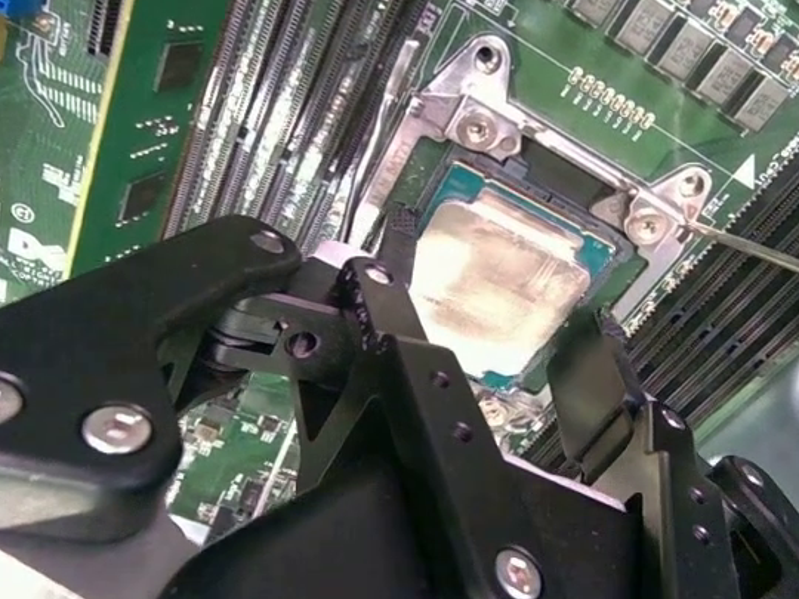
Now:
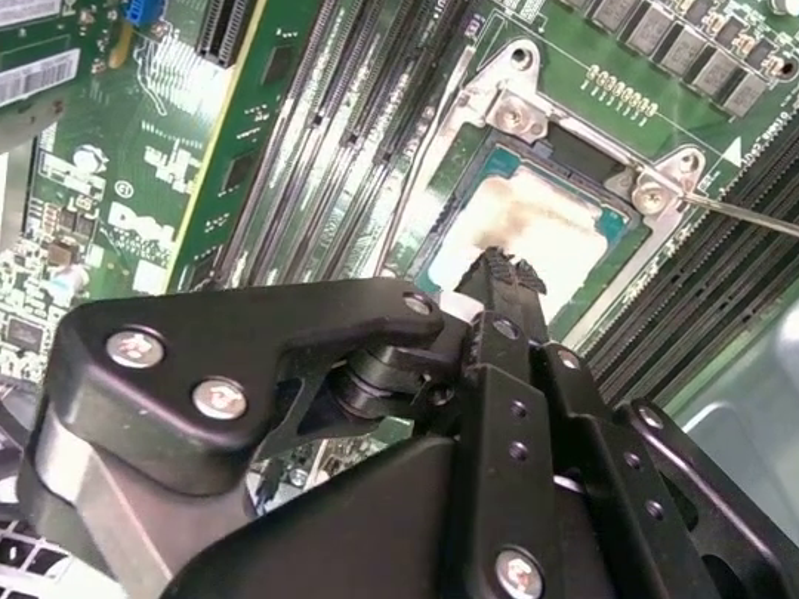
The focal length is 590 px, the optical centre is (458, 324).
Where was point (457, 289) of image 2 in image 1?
hidden
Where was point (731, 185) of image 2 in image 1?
[743, 210]
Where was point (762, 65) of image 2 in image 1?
[782, 68]
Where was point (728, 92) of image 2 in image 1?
[741, 100]
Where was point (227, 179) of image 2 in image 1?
[124, 207]
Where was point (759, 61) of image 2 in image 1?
[779, 62]
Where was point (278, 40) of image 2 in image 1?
[173, 35]
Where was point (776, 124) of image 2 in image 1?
[797, 139]
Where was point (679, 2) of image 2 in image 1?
out of view
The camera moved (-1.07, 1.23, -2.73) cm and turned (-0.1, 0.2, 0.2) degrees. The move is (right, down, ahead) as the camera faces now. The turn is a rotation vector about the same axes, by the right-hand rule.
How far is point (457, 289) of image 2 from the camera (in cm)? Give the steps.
Same point in image 1: hidden, so can't triangulate
Depth ~ 16.8 cm
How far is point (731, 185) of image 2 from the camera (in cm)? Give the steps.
Same point in image 1: (743, 210)
Lens distortion: small
Without the rotation = (743, 210) rotated by (0.1, -0.2, -0.2) degrees = (740, 208)
Disparity in y = 208 - 185 = 23 px
Pixels from centre = 208 - 324 = -116 px
Depth = (focal length * move down - pixels from centre * move ahead) / disparity = (590 * 1.23 - (-116) * (-2.73)) / 23 = (725.7 - 316.68) / 23 = 409.02 / 23 = 17.8 cm
